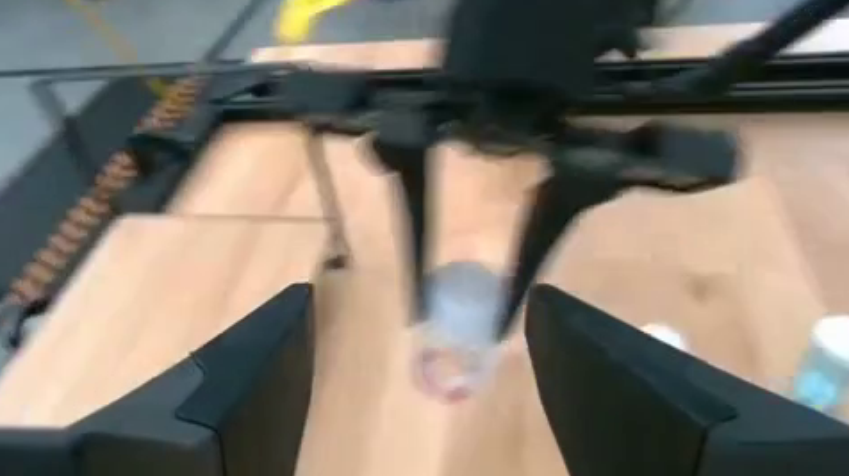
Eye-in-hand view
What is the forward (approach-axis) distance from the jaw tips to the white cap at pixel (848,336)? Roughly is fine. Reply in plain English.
In the gripper's forward direction, the gap from the tips to the white cap at pixel (848,336) measures 0.16 metres.
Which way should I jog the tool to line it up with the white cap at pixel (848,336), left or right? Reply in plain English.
For alignment with the white cap at pixel (848,336), the direction of travel is right.
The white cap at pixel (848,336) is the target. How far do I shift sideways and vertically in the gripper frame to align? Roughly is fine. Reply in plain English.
To center the white cap at pixel (848,336) on the tool axis, the gripper moves 0.24 metres to the right and 0.10 metres down.
